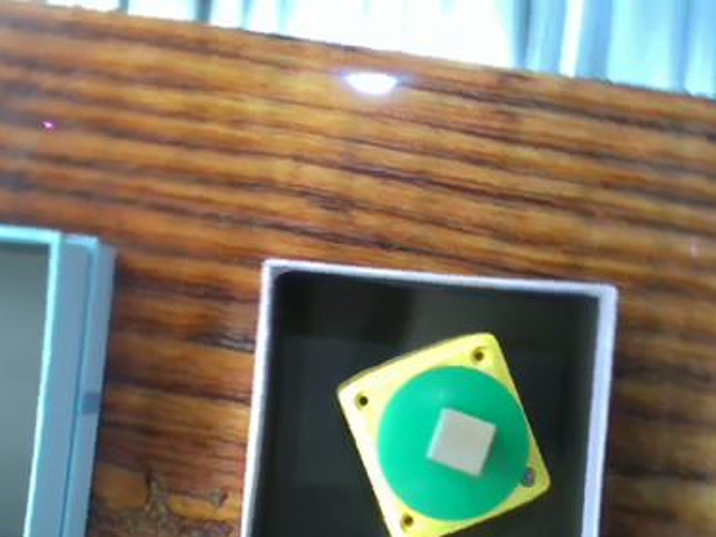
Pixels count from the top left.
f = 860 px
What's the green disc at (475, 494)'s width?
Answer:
6.2 cm.
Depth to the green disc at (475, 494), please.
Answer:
34.8 cm.
